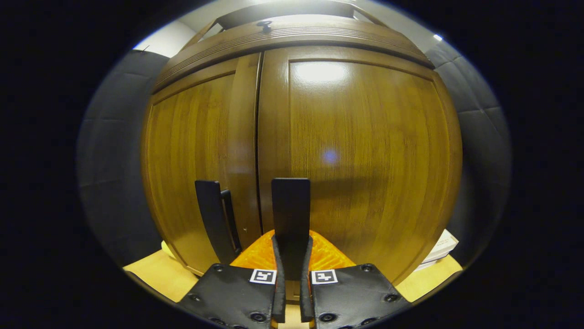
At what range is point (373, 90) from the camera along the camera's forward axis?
5.20 inches

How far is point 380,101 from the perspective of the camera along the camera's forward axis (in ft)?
0.437

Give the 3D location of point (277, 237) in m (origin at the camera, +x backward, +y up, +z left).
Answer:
(-0.115, -0.069, 0.014)

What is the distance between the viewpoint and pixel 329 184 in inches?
5.86

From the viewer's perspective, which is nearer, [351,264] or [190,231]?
[351,264]

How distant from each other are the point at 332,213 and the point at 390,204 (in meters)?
0.077

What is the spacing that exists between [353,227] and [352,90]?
18.3cm

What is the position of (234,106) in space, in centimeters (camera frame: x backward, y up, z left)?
(-14.2, 7.9, 6.6)

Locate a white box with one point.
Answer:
(440, 249)

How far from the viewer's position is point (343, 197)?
0.150 meters

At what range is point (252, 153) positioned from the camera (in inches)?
5.84

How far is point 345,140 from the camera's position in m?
0.142

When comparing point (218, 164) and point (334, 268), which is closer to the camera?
point (334, 268)

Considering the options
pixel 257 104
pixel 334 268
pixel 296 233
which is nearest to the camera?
pixel 334 268

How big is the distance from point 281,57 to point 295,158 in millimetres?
147

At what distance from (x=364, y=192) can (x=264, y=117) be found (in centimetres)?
14.3

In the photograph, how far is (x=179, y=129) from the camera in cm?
15.2

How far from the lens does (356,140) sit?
0.464 ft
